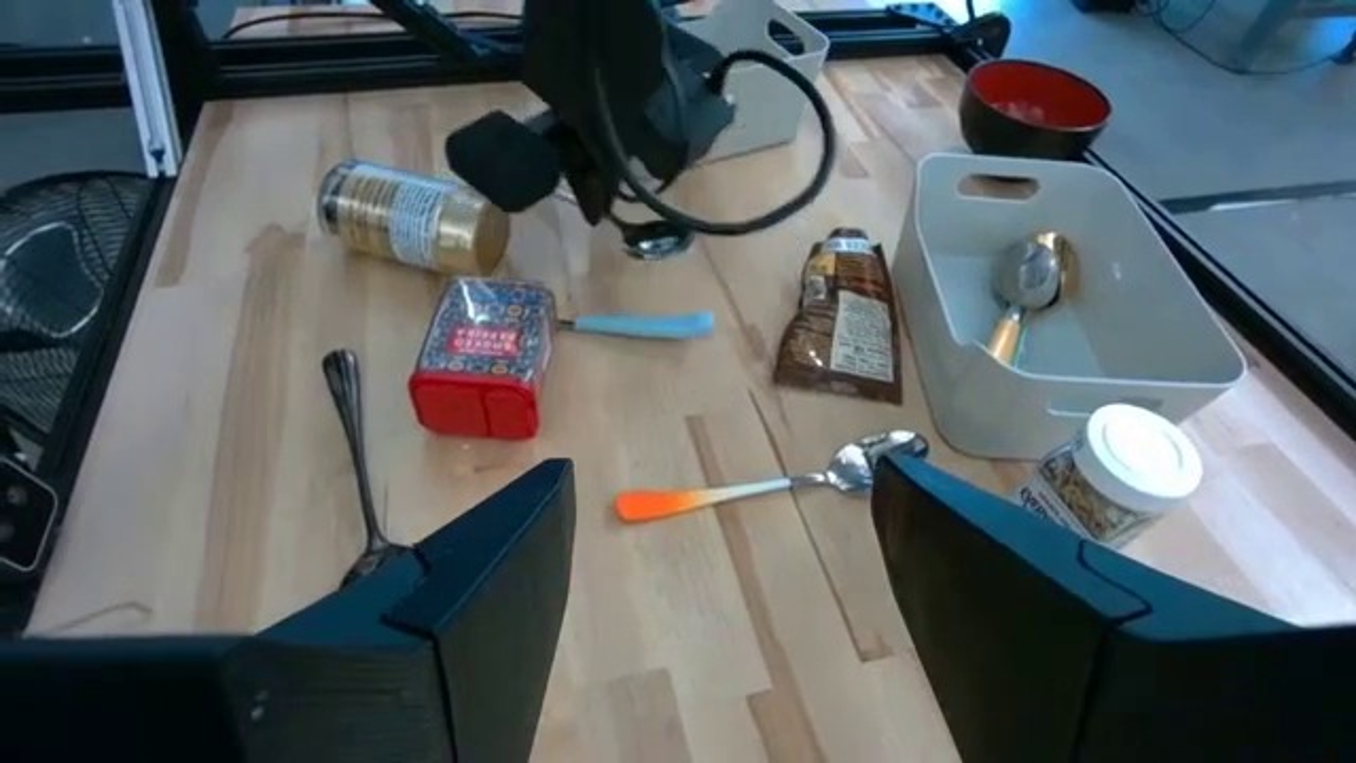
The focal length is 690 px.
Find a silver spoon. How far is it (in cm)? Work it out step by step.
Pixel: (643, 505)
Endpoints: (623, 521), (926, 449)
Size in pixels = √((926 - 623)² + (521 - 449)²) = 311 px
Physical size ≈ 16.6 cm
Depth = focal length × physical size / size in pixels = 690 × 16.6 / 311 = 36.8 cm
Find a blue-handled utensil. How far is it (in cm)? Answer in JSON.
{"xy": [693, 325], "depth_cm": 43.2}
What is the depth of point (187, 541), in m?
0.334
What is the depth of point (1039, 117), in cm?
58.1
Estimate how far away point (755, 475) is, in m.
0.380
